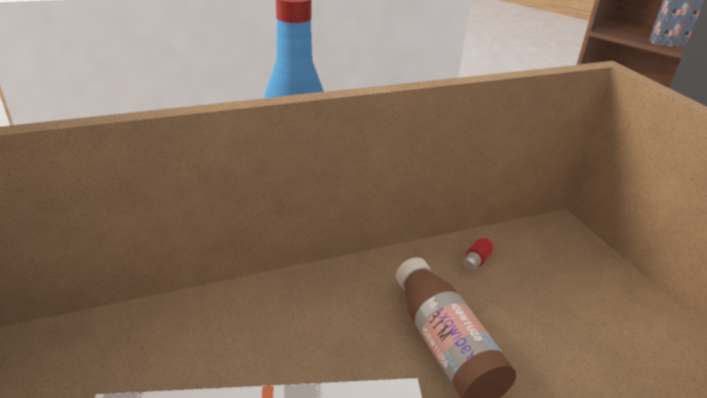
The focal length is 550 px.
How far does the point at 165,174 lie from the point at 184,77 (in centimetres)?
51.0

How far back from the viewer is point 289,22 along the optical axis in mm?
447

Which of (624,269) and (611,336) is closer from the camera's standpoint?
(611,336)

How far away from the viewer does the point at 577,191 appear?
1.963 ft

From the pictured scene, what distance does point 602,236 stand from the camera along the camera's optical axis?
0.574 metres

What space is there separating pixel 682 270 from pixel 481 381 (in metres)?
0.241

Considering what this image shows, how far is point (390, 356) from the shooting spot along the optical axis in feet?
1.429

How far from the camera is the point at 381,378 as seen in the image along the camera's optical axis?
0.418 metres

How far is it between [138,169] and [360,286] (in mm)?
216

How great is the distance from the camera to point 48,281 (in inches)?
17.08

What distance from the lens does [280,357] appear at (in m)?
0.430

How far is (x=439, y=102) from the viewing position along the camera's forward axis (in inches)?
18.71

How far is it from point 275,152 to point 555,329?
0.919 ft

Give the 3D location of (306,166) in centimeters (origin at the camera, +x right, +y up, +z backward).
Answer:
(-4.0, 2.8, -46.2)

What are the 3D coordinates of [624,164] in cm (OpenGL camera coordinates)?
(26.3, 3.4, -53.1)

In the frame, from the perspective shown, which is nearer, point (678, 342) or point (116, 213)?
point (116, 213)
